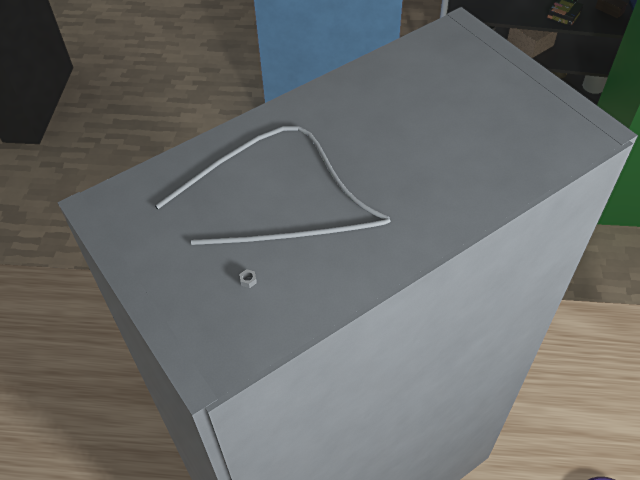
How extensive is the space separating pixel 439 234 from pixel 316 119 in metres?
0.13

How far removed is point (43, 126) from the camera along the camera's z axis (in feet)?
7.84

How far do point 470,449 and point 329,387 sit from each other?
1.585ft

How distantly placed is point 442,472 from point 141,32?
2.26 m

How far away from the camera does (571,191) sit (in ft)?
1.66

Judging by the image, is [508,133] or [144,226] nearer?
[144,226]

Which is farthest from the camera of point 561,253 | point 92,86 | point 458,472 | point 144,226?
point 92,86

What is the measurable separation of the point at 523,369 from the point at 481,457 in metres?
0.25

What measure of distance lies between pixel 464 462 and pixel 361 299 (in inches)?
22.61

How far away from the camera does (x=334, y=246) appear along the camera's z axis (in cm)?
46.7

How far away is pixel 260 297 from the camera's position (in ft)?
1.46

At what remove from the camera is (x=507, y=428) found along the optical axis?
3.415 ft

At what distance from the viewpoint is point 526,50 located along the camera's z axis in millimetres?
2337

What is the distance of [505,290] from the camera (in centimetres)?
56.6

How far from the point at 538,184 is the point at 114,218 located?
0.941 ft

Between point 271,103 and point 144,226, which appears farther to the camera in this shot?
point 271,103

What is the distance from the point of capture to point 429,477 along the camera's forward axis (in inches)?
34.16

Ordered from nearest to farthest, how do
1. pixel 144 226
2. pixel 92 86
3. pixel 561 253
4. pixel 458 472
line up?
pixel 144 226 < pixel 561 253 < pixel 458 472 < pixel 92 86

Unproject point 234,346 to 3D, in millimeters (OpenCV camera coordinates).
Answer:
(-50, 62, 425)

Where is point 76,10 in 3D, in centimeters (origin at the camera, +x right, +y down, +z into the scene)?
(-93.9, -88.5, 280.4)

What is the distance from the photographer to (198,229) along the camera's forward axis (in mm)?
478

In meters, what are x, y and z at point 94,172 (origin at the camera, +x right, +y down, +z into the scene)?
(-0.712, -0.213, 2.297)
